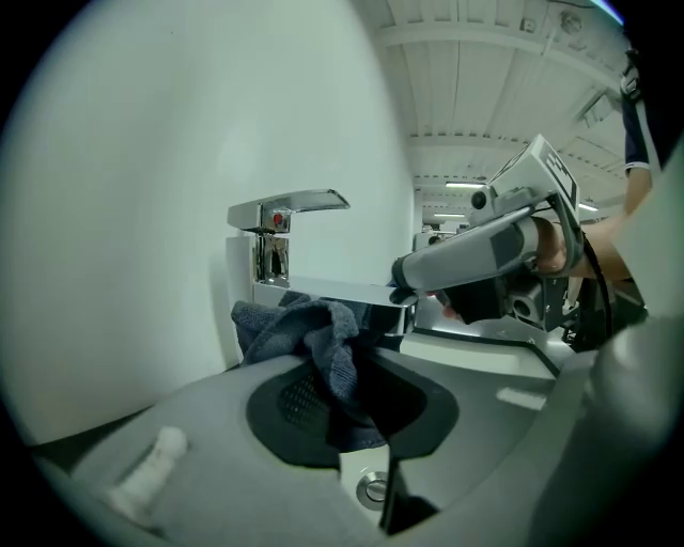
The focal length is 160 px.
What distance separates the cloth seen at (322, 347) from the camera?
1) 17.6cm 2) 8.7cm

2

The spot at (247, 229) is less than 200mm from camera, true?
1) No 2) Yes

2

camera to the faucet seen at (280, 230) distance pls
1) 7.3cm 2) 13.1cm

2

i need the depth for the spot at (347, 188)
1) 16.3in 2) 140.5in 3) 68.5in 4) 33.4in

1

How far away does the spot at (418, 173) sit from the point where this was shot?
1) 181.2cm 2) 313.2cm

2

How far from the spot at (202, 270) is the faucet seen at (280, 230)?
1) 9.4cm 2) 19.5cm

1

